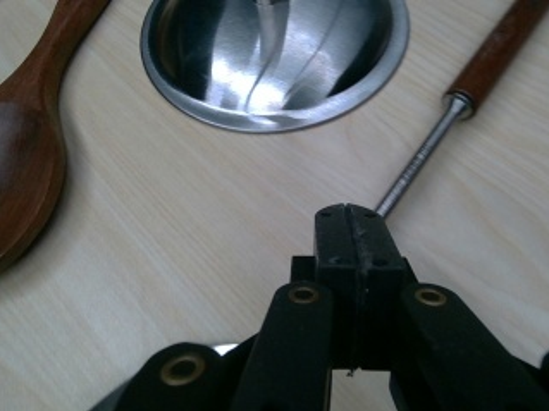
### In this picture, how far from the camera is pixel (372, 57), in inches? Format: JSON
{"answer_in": 7.5}

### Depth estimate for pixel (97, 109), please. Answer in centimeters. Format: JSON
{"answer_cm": 20.2}

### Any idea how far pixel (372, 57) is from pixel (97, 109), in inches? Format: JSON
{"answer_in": 5.7}

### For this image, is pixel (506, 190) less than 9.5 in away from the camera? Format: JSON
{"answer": true}

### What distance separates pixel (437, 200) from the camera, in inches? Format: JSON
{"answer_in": 6.2}

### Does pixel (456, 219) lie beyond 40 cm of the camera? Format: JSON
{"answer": false}

